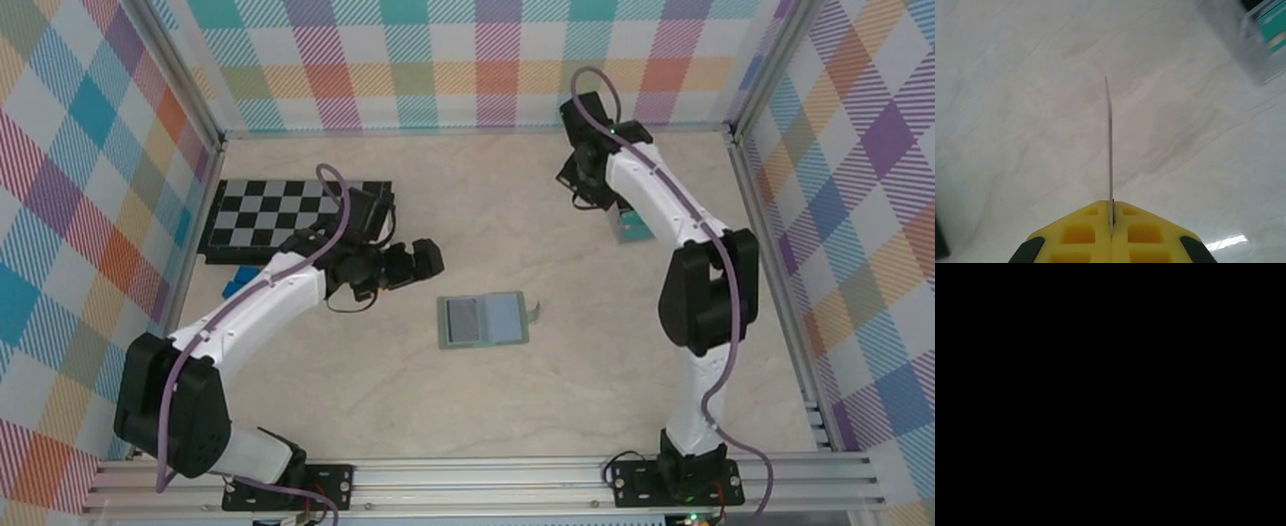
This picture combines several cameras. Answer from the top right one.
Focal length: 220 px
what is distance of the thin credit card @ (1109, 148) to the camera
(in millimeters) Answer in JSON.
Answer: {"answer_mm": 235}
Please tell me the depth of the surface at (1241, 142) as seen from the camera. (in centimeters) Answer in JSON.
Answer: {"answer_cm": 19.7}
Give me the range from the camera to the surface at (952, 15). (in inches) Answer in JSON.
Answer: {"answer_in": 11.1}
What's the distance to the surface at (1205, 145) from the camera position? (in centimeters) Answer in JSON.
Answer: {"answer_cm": 20.6}
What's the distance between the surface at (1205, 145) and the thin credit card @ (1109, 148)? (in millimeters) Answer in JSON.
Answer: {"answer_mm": 97}
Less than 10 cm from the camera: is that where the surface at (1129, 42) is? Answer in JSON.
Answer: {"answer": false}
